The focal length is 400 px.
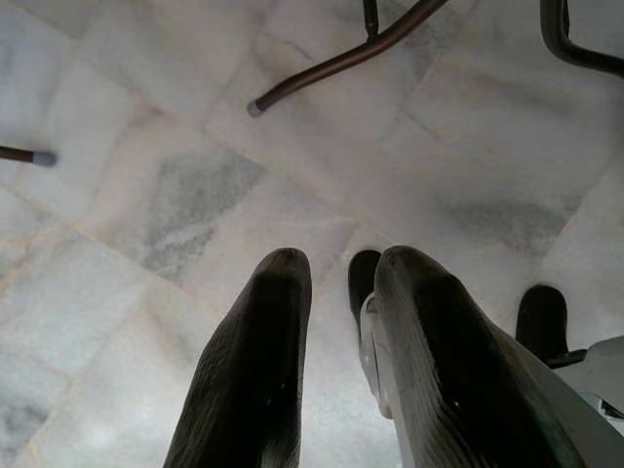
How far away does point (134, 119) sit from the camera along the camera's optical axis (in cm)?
69.8

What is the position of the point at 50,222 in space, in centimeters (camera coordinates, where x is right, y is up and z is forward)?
(-47.2, 1.9, 69.8)

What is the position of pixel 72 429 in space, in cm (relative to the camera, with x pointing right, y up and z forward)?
(-42.0, -33.8, 67.8)

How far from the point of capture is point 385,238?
659 mm

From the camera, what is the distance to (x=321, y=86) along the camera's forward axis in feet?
2.222

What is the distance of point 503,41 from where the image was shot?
663mm

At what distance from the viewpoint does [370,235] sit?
2.167ft

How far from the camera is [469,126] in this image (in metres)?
0.660

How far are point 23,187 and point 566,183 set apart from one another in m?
0.937

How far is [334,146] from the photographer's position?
2.201 ft

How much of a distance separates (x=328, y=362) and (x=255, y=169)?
1.132 ft

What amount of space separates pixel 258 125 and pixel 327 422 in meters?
0.510

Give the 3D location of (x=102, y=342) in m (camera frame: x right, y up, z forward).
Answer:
(-0.369, -0.189, 0.681)

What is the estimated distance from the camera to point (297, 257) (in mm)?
90

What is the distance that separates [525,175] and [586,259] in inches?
6.64

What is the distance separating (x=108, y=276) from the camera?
2.250 feet

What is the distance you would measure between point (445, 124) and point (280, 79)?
0.290 meters

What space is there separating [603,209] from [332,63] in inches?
19.49
